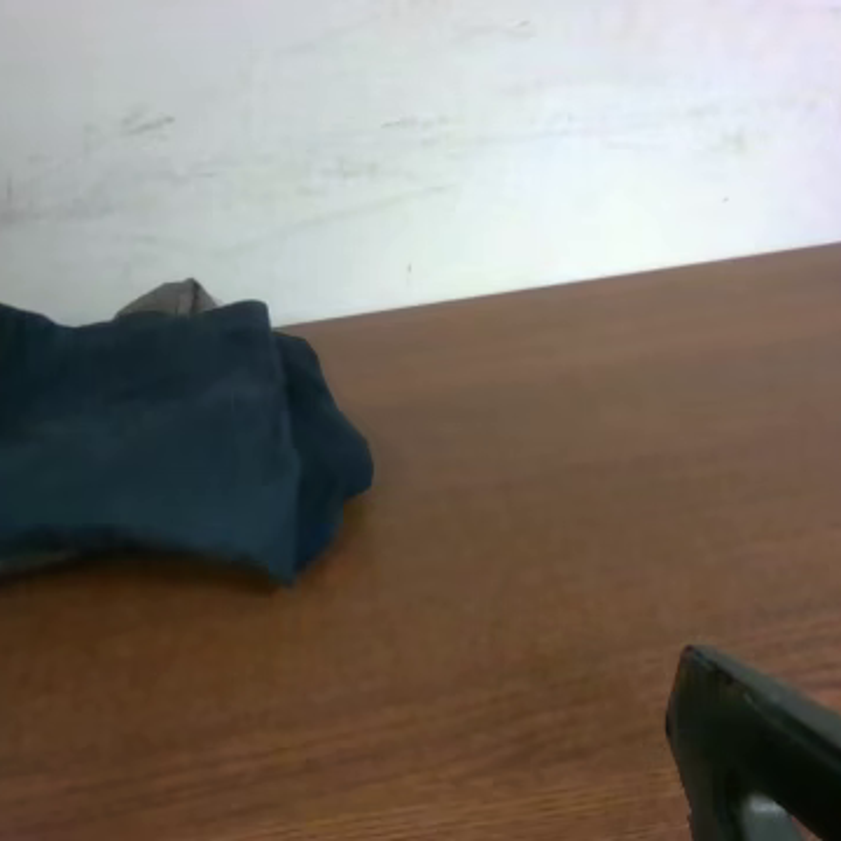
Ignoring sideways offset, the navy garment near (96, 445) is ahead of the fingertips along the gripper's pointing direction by 11.0 in.
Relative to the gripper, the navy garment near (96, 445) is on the left.
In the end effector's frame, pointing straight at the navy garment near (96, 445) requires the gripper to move down.
